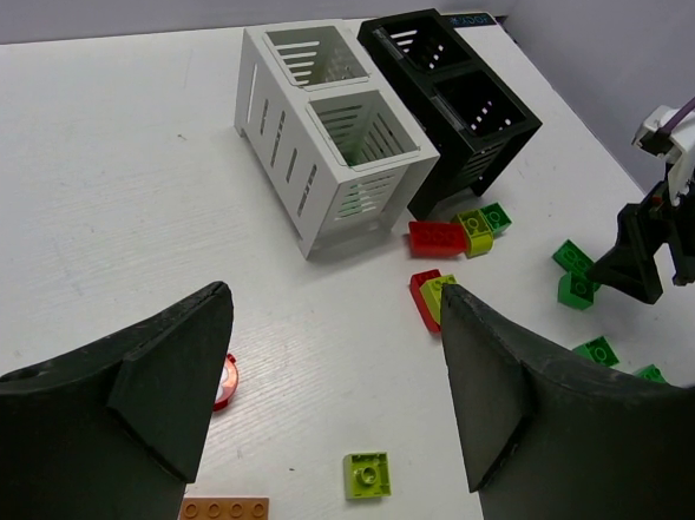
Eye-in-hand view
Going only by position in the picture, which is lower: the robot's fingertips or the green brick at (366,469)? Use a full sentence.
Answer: The green brick at (366,469) is lower in the picture.
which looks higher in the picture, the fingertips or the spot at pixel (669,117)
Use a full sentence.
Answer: In the picture, the spot at pixel (669,117) appears higher than the fingertips.
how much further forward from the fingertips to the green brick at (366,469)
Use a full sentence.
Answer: Moving straight along its axis, the tool tip reaches the level of the green brick at (366,469) after 0.4 inches.
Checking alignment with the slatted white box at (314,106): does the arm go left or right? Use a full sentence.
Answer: The lateral correction needed for the slatted white box is to the left.
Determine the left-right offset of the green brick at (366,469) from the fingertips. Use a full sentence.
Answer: The lateral offset of the green brick at (366,469) from the gripper fingertips is 0.7 inches to the right.
